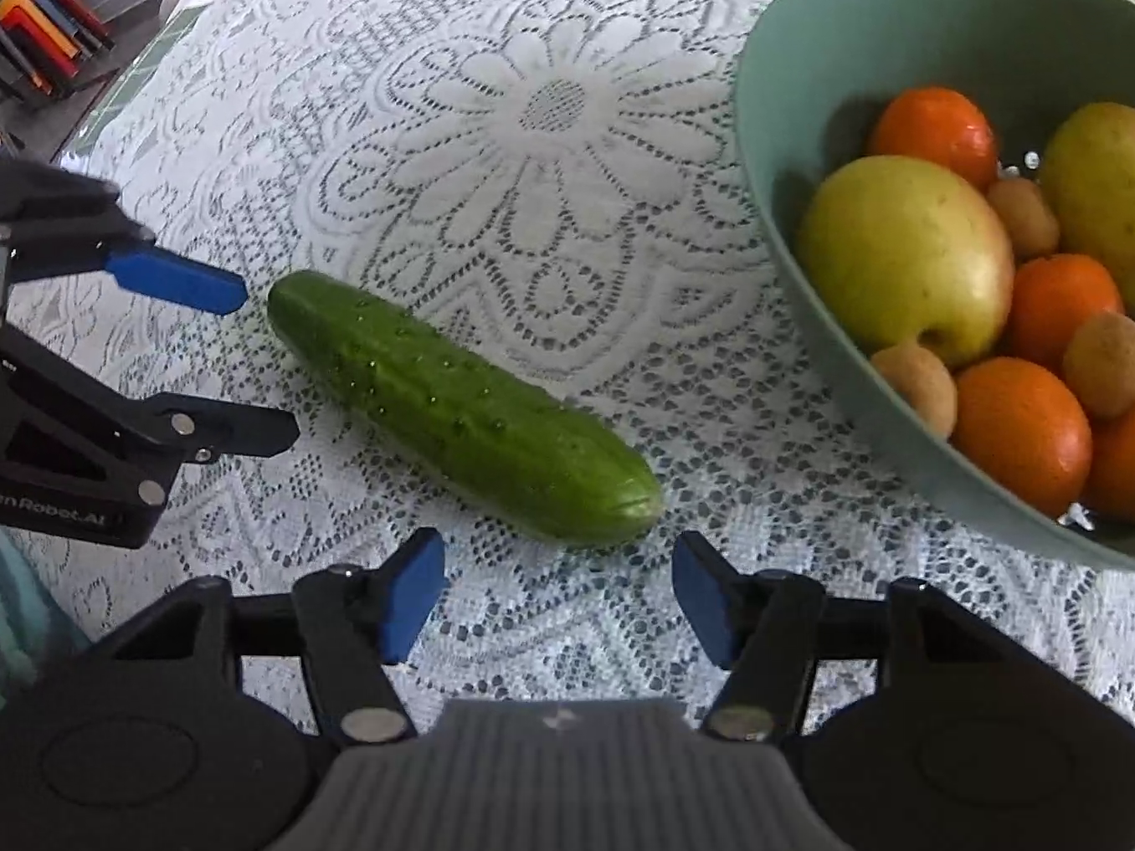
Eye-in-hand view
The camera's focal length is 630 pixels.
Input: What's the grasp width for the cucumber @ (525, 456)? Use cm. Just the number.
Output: 3.2
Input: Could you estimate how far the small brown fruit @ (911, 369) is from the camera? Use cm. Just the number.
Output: 12.6
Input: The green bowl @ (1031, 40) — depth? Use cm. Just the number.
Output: 14.4
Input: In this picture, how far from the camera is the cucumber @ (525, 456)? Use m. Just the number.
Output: 0.140
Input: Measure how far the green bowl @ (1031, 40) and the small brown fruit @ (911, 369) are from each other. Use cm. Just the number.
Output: 14.6
